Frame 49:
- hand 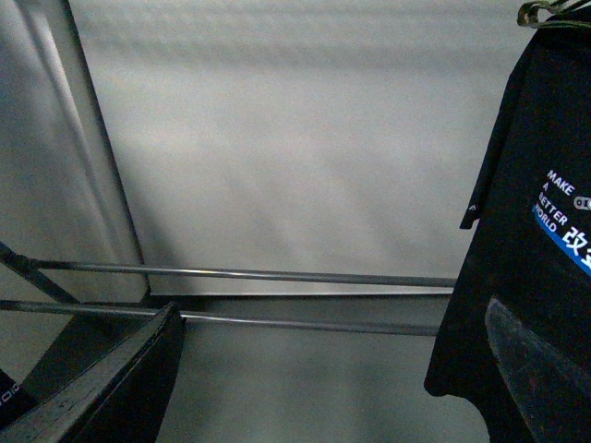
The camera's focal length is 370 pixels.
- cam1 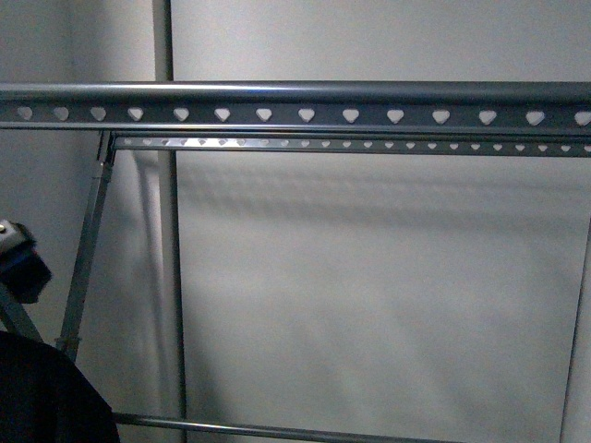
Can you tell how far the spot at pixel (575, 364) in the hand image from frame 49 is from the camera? roughly 0.072 meters
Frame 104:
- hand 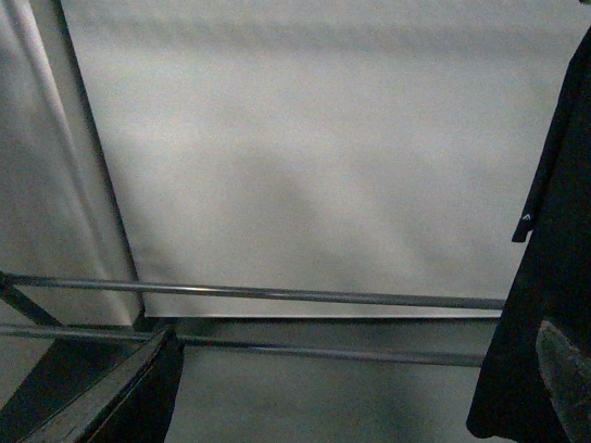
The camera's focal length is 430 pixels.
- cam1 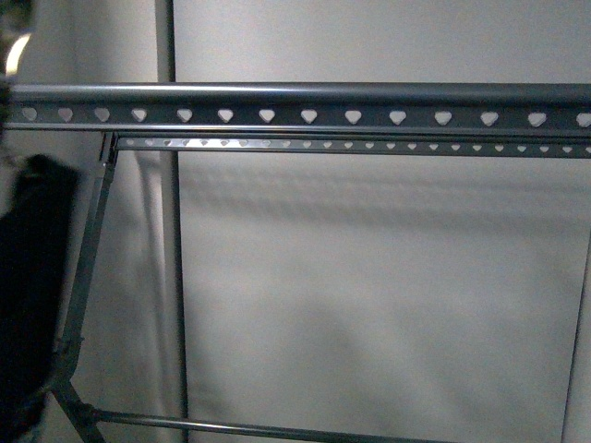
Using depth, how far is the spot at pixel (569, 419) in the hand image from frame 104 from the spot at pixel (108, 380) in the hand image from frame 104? roughly 0.090 meters
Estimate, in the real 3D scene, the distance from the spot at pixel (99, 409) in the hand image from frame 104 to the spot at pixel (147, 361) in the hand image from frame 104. roughly 0.014 meters
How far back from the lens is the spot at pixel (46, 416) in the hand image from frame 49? roughly 0.061 meters
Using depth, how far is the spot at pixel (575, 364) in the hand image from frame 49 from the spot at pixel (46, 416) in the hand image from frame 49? roughly 0.098 meters
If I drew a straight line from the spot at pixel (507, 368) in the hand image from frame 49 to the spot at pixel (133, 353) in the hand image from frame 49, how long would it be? roughly 0.088 meters
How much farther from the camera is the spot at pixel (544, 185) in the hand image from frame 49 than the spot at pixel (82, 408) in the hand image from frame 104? 0.445 meters
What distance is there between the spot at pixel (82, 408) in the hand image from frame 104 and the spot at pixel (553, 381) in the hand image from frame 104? roughly 0.091 meters
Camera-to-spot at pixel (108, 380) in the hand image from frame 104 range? roughly 0.077 meters
